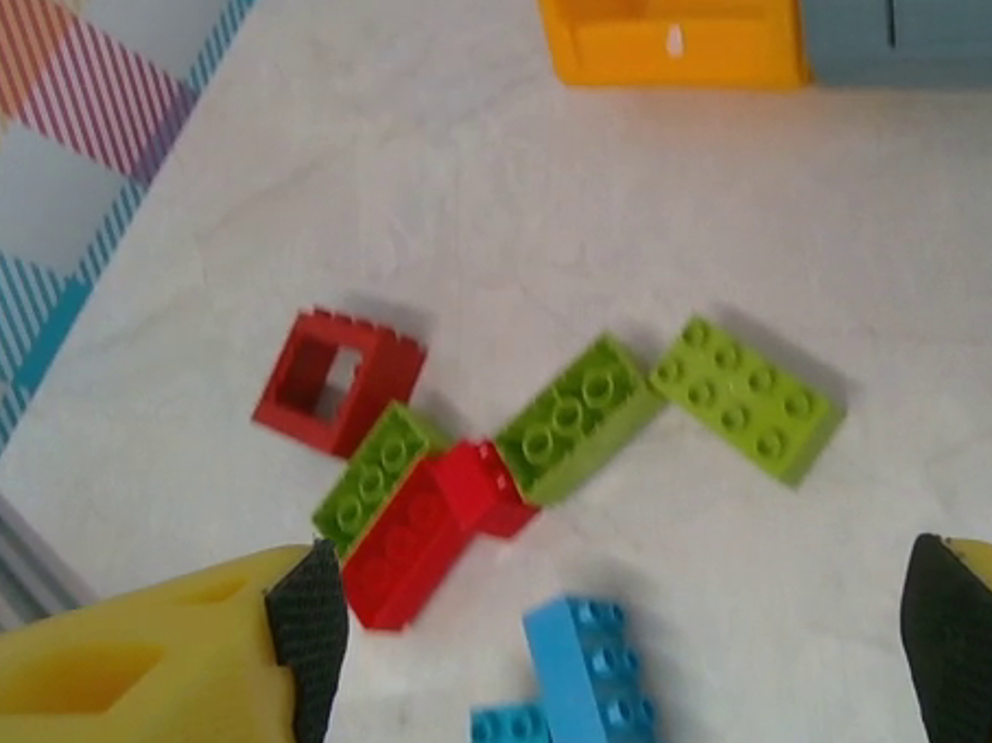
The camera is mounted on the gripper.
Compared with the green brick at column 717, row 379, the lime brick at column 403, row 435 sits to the left in the photo.
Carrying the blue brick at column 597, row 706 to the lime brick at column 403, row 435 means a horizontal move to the left in the frame.
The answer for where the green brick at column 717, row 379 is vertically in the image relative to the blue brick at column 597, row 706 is up.
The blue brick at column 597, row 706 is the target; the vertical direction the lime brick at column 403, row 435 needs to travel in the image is down.
